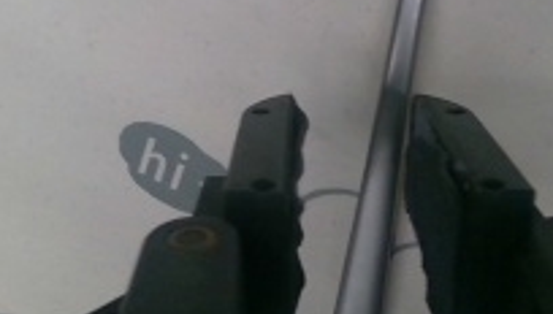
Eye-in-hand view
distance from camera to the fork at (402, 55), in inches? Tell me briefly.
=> Relative to the camera, the fork at (402, 55) sits at a depth of 4.7 inches.
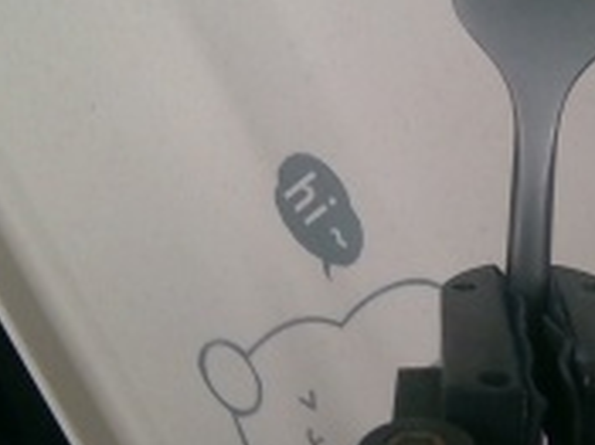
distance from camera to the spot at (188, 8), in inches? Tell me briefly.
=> Relative to the camera, the spot at (188, 8) sits at a depth of 8.4 inches.
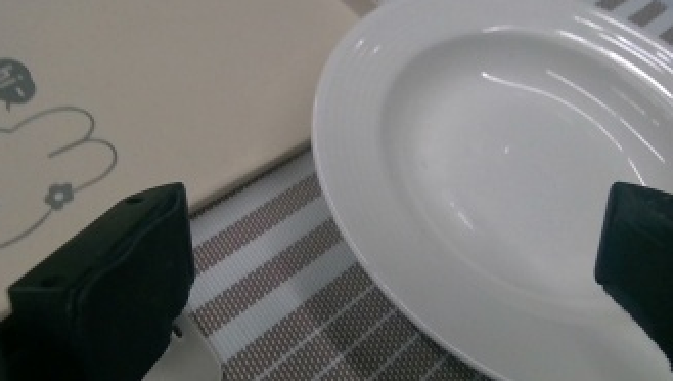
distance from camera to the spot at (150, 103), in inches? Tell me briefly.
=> Relative to the camera, the spot at (150, 103) sits at a depth of 8.5 inches.
